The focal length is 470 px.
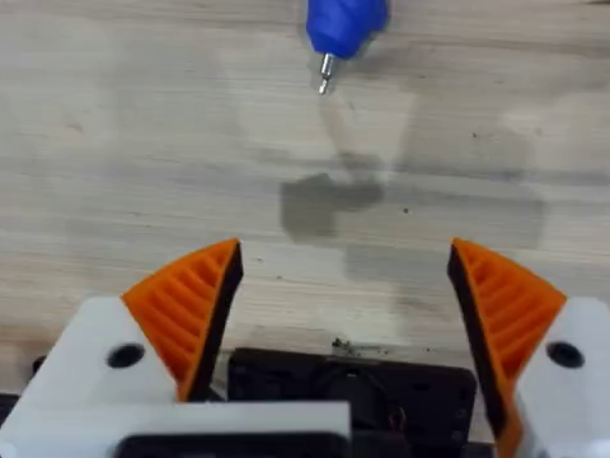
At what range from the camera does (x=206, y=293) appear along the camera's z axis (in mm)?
157

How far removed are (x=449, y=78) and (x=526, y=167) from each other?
8.4 centimetres

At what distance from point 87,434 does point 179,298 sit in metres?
0.058

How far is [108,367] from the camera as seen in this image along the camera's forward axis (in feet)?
0.392

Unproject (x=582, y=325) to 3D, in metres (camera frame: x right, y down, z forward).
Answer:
(0.077, 0.027, 0.126)

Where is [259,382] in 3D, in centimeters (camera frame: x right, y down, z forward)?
(-3.6, 12.4, 38.1)

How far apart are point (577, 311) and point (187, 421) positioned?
4.29 inches

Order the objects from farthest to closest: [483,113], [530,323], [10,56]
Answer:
[10,56] > [483,113] > [530,323]

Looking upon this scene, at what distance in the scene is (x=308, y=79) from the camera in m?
0.320

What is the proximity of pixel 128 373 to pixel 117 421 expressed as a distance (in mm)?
16

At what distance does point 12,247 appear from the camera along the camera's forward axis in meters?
0.384

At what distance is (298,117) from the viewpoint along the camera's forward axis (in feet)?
1.075

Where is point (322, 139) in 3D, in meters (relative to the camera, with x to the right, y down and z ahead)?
(0.012, -0.064, 0.330)

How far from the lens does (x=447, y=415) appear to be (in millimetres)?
371

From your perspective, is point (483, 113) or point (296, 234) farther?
point (296, 234)

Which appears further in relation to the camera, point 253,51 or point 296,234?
point 296,234

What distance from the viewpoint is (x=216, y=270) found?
0.551ft

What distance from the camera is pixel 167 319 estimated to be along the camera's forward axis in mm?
143

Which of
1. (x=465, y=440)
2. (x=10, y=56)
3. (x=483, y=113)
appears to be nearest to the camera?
(x=483, y=113)

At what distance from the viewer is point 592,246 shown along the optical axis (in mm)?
330

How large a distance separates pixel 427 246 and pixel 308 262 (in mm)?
91

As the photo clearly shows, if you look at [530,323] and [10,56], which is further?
[10,56]
